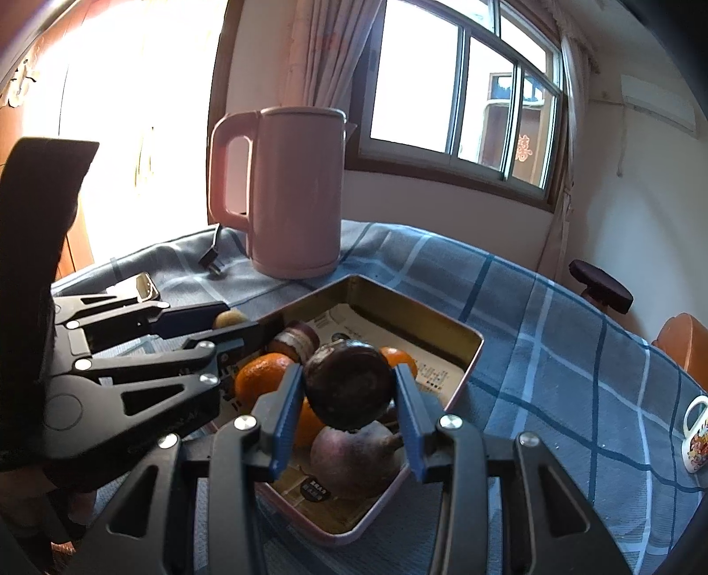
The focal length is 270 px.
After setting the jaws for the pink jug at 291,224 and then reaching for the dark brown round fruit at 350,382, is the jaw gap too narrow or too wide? Too wide.
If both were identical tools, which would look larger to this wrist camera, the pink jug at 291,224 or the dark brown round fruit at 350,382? The dark brown round fruit.
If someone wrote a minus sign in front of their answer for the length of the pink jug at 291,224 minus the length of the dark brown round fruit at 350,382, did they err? Yes.
